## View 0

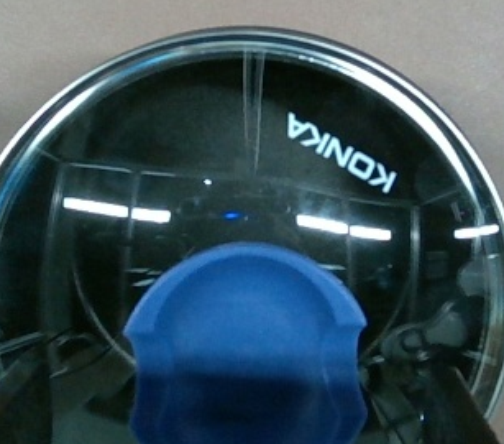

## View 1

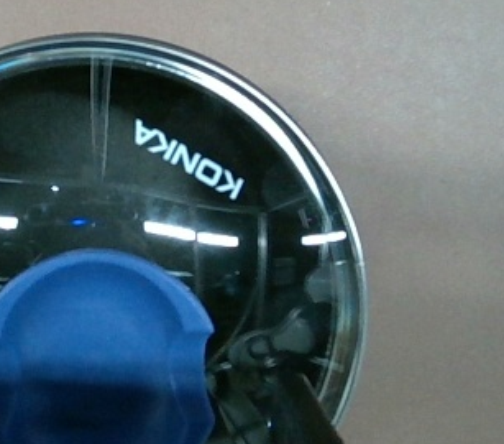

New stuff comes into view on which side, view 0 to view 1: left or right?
right
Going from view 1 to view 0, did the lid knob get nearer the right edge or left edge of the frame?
right edge
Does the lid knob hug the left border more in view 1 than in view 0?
yes
